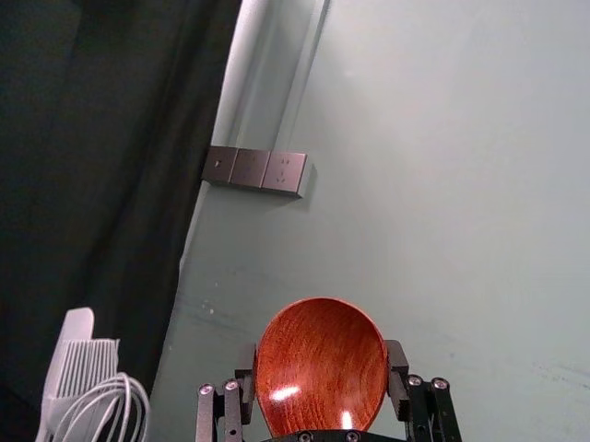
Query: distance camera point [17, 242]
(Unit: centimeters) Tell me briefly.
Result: Close to 64.9 centimetres.
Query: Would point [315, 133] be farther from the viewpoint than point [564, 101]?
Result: Yes.
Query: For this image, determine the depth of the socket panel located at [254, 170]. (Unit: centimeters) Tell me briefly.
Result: About 78.9 centimetres.
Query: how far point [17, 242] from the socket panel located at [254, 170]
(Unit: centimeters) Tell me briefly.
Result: Estimated: 46.1 centimetres.
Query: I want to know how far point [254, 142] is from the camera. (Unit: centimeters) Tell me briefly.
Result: 84.9 centimetres or so.
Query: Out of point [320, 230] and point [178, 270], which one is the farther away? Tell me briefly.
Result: Probably point [178, 270].
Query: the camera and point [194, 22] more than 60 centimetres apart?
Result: Yes.
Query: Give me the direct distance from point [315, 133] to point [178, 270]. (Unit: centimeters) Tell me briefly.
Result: 44.9 centimetres or so.
